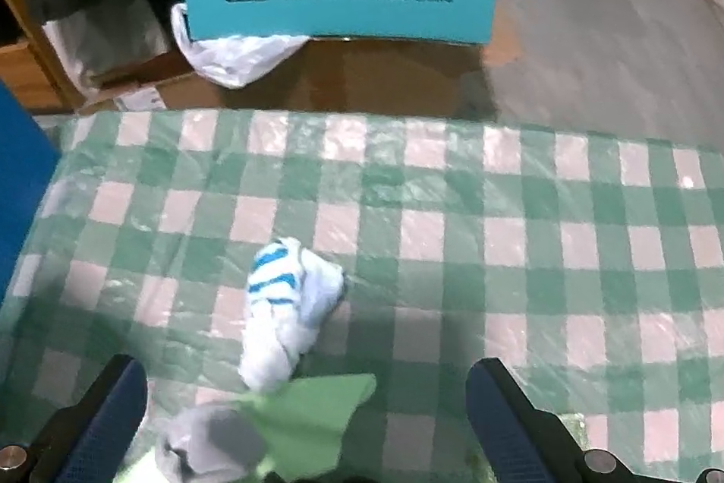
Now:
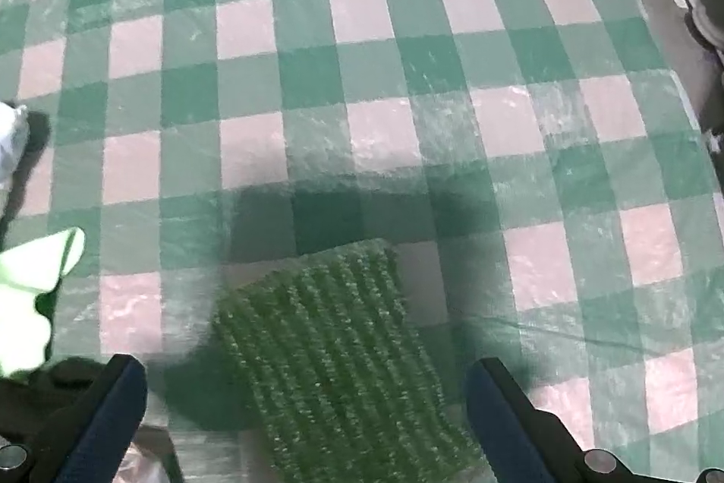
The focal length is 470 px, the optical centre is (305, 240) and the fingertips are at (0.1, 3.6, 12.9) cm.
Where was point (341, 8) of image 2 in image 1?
[568, 239]
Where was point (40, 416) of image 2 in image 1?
out of view
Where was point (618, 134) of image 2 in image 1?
[720, 351]
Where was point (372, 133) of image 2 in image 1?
[580, 339]
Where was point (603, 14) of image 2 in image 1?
out of view
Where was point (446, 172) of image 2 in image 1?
[618, 370]
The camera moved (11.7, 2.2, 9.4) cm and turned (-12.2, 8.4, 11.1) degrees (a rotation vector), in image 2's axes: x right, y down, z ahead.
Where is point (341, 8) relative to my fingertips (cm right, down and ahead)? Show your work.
Match in image 1: (568, 239)
Lens distortion: too large to triangulate
Depth by eye ≈ 22.4 cm
Right of the camera ≈ 1.9 cm
Down from the camera ≈ -12.1 cm
From the fingertips = (right, down, depth) − fingertips = (1.9, -12.1, 22.4) − (0.1, 3.6, 12.9) = (1.8, -15.7, 9.5) cm
Between the fingers? no
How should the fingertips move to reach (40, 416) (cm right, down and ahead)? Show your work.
Match in image 1: out of view, so can't triangulate
Depth by eye ≈ 15.3 cm
Right of the camera ≈ -10.4 cm
Down from the camera ≈ 6.9 cm
From the fingertips = (right, down, depth) − fingertips = (-10.4, 6.9, 15.3) − (0.1, 3.6, 12.9) = (-10.5, 3.3, 2.4) cm
Between the fingers? no
